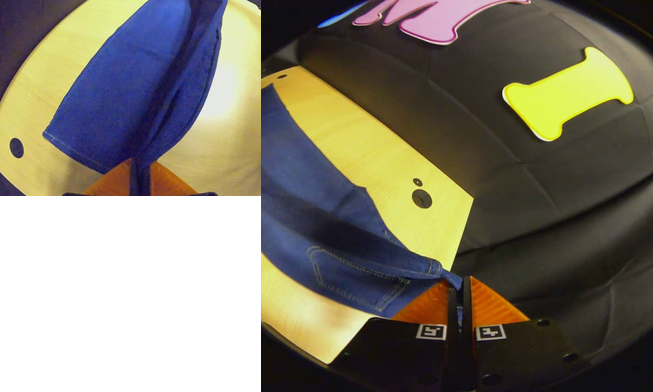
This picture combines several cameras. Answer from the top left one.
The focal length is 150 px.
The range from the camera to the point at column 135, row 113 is 25.6 centimeters.
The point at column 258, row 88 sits 25.9 centimeters from the camera.
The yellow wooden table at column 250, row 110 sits 24.7 centimeters from the camera.
